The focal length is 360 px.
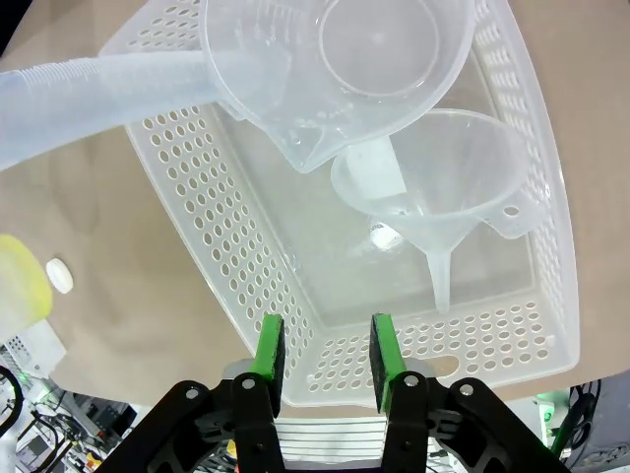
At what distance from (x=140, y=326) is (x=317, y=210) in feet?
0.996

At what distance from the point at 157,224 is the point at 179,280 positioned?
63 mm

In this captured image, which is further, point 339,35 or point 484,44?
point 339,35

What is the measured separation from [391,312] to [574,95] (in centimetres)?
21.6

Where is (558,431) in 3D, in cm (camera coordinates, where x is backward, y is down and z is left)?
(-39.4, 28.5, -36.5)

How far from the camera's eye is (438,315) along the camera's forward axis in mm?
270

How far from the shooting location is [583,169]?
0.614 ft

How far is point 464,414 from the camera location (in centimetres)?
8.9

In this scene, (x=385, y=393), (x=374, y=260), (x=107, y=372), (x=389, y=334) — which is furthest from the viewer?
(x=107, y=372)

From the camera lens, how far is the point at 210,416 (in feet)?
0.303

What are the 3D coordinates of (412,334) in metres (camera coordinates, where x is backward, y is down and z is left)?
(-0.264, 0.071, -0.075)

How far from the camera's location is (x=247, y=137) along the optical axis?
253 millimetres

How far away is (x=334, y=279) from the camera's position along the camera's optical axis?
0.286 m

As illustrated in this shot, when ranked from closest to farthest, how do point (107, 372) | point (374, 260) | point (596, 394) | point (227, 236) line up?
point (227, 236) < point (374, 260) < point (596, 394) < point (107, 372)

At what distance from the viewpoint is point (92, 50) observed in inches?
10.05

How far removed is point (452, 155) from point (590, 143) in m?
0.099

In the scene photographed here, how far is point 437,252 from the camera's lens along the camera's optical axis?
0.248 meters

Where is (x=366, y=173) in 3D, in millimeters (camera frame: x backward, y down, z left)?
(-239, -47, -34)

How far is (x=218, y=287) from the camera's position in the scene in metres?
0.223

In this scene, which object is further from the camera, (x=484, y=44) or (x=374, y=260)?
(x=374, y=260)

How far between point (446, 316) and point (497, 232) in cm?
8.0

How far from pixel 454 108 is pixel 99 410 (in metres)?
2.126

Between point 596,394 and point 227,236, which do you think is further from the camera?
point 596,394
